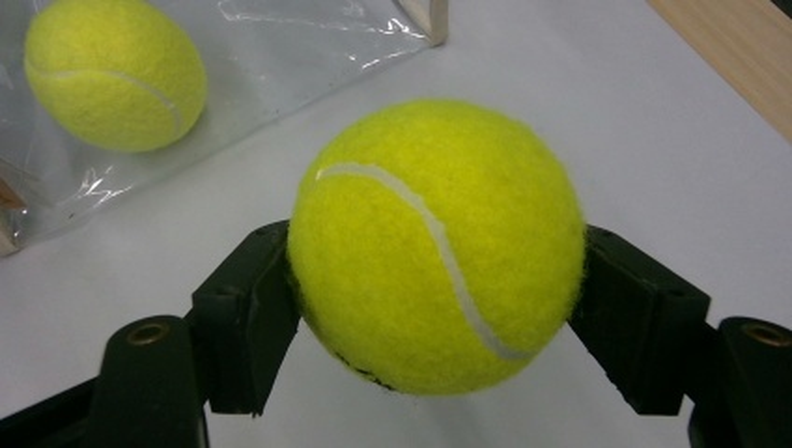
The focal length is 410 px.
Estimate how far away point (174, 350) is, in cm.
6.0
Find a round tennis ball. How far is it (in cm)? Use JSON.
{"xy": [438, 228], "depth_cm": 6.6}
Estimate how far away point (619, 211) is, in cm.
20.1
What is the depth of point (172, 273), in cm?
18.8
